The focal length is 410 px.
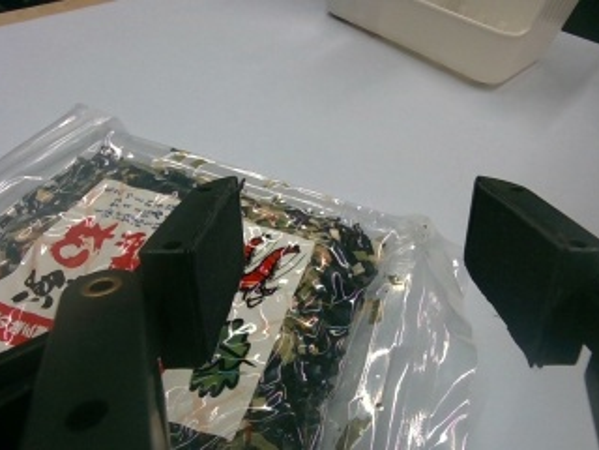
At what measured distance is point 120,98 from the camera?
0.992ft

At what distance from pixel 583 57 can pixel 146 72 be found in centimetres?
45.7

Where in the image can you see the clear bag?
(309,282)

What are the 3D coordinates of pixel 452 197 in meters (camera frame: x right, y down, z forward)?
(0.099, -0.018, 0.256)

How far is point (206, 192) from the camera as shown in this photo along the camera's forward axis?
101 mm

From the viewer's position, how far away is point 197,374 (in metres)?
0.16

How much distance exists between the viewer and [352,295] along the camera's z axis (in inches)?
7.47

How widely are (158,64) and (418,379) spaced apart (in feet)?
1.02

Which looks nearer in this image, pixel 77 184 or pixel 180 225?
pixel 180 225

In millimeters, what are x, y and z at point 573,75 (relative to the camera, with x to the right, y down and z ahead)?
(283, -154, 395)

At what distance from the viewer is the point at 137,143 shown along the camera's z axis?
25.3 cm

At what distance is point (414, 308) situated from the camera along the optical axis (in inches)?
7.15

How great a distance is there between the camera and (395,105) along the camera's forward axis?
0.33 m

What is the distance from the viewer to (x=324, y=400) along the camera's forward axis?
0.515 ft

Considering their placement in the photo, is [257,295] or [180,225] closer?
[180,225]

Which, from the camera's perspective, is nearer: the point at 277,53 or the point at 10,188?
the point at 10,188

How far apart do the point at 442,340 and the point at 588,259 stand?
4.25 inches

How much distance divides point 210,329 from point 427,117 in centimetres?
28.6
